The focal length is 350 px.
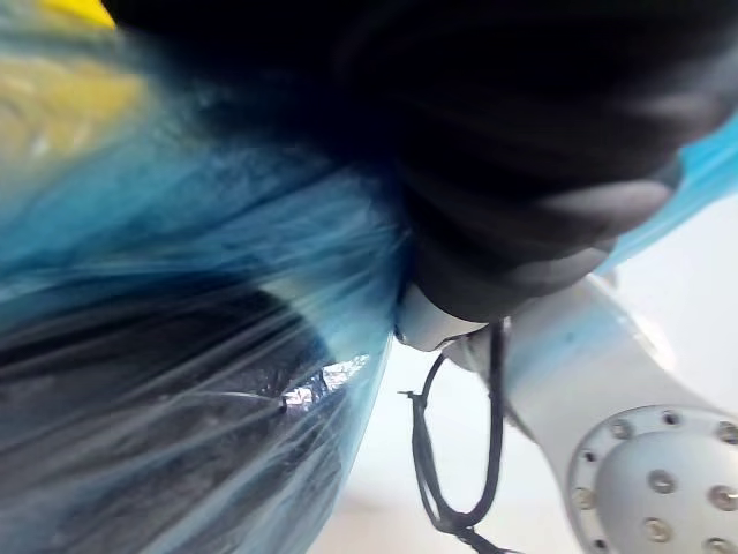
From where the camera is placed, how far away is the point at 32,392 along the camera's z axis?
5.8cm

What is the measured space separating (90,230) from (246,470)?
0.065 meters

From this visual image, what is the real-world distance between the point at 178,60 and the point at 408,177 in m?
0.052

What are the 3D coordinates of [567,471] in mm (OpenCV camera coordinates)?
(90, 87, 165)

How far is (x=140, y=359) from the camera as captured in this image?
0.225ft

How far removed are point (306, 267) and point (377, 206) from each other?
28mm

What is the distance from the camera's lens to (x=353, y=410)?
12.4cm

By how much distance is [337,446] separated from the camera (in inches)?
4.90

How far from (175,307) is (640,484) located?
18.3cm

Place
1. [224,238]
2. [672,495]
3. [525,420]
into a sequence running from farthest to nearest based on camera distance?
[525,420], [672,495], [224,238]

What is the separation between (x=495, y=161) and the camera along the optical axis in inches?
2.56

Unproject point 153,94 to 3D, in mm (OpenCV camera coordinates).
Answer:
(-52, -44, 80)

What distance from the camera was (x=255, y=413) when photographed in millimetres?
86

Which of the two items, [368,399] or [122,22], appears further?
[368,399]

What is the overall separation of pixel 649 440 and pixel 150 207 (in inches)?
7.80

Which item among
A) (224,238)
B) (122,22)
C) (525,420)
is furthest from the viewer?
(525,420)

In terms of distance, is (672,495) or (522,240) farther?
(672,495)

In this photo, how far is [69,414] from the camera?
0.203 feet

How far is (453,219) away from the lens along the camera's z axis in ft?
0.254

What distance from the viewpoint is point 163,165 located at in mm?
84

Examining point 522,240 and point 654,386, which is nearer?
point 522,240

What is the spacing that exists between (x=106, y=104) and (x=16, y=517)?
0.084 meters

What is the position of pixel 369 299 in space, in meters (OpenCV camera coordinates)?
(-0.003, 0.004, 0.108)
